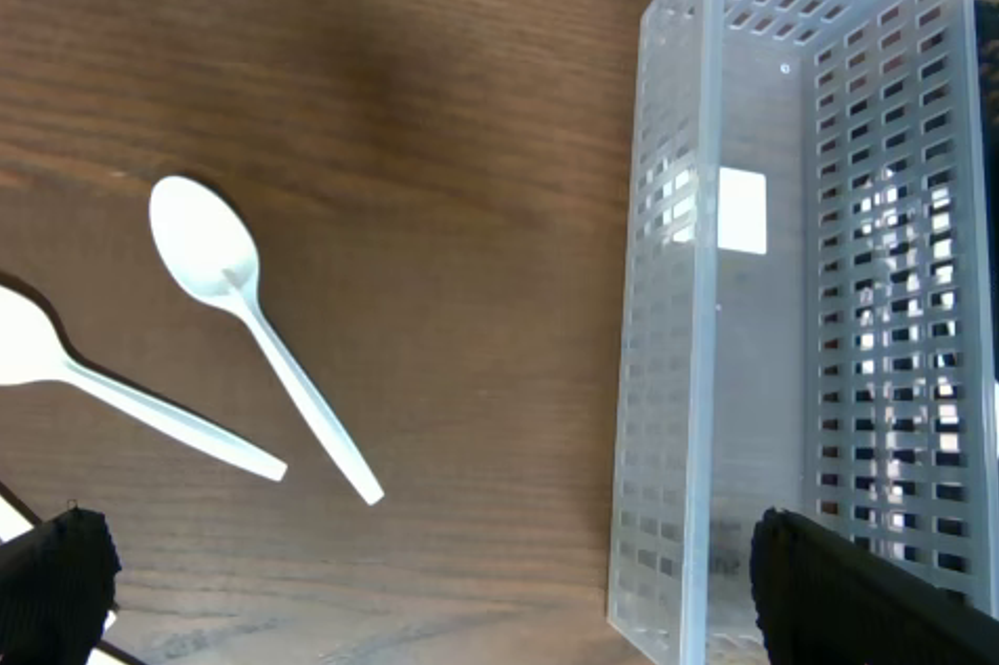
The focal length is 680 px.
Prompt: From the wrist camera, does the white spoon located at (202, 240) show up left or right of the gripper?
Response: left

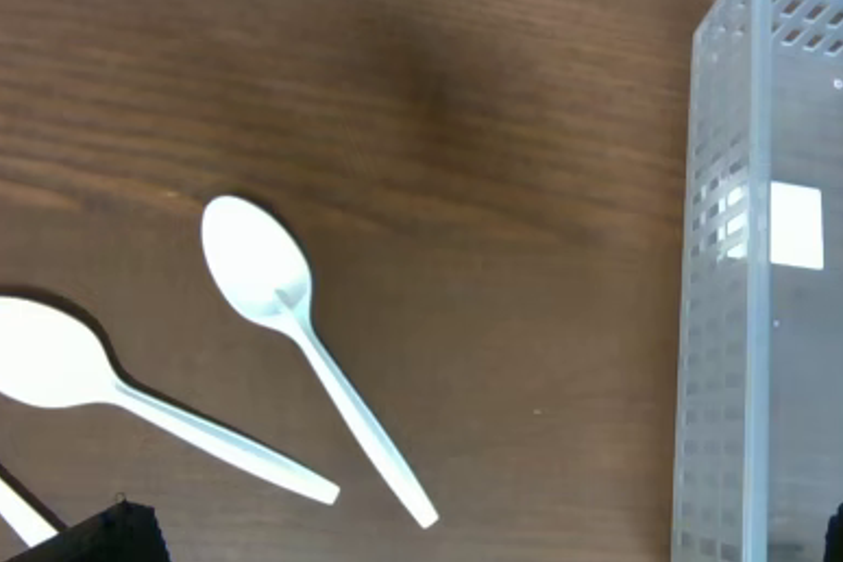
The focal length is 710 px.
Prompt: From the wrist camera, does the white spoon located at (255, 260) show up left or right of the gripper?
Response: left

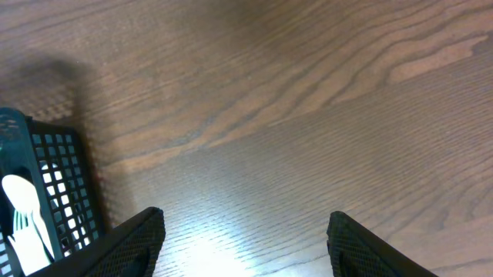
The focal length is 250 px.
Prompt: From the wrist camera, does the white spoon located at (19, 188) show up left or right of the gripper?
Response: left

